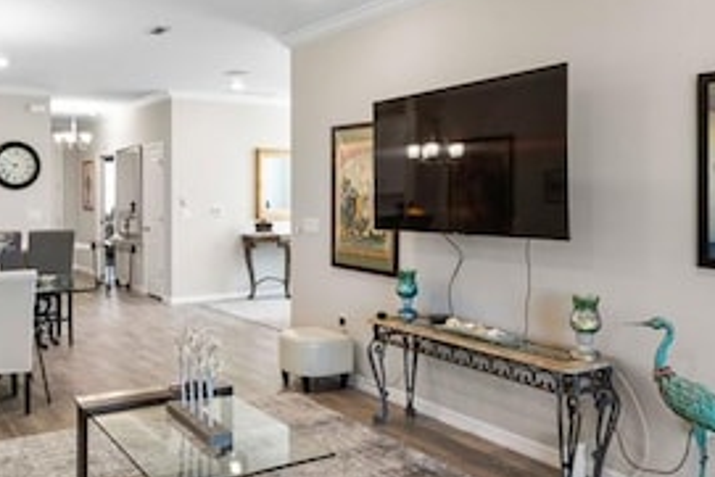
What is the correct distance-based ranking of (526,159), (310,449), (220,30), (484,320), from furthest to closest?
(220,30) → (484,320) → (526,159) → (310,449)

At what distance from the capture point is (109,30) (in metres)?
5.51

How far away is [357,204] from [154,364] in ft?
7.36

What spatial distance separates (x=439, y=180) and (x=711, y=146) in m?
1.33

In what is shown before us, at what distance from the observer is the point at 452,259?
15.1 ft

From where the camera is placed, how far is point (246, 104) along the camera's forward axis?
9.69 metres

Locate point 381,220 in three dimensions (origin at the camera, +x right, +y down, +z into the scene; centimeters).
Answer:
(12, -12, 451)

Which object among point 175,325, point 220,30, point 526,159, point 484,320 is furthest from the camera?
point 175,325

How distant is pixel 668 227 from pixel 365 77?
2.43 metres

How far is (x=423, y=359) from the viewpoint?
15.9 feet

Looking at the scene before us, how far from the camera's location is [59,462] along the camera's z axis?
3.79 metres

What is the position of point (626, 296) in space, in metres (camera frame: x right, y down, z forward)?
(1.22, 0.26, 3.63)

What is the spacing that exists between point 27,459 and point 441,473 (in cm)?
216

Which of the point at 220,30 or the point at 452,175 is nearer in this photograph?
the point at 452,175

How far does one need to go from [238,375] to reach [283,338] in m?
0.66

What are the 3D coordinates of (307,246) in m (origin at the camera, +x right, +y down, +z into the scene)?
(-0.42, 0.06, 5.85)

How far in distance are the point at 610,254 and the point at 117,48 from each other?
4490mm

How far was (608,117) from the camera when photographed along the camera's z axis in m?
3.67

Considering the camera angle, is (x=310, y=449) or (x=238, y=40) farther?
(x=238, y=40)

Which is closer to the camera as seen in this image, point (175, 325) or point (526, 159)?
point (526, 159)

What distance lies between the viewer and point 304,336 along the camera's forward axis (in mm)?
5264

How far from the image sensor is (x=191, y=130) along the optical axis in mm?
9222

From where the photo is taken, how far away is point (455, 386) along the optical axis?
461cm
